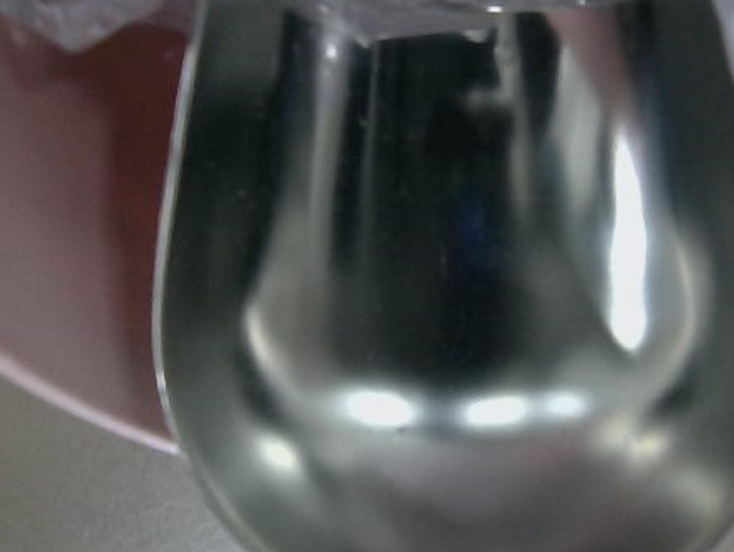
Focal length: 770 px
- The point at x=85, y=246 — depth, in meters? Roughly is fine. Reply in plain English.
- The camera depth at the point at x=85, y=246 is 0.12 m.
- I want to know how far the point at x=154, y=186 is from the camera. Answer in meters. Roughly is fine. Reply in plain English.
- Judging by eye, the point at x=154, y=186 is 0.13 m from the camera.
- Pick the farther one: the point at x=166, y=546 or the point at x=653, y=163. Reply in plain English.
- Measured from the camera, the farther of the point at x=166, y=546 and the point at x=653, y=163 is the point at x=166, y=546.
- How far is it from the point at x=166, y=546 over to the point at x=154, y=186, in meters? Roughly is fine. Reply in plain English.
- The distance separating the point at x=166, y=546 and the point at x=154, y=186 is roughly 0.19 m.
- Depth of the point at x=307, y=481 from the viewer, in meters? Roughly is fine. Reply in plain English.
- The camera depth at the point at x=307, y=481 is 0.12 m.
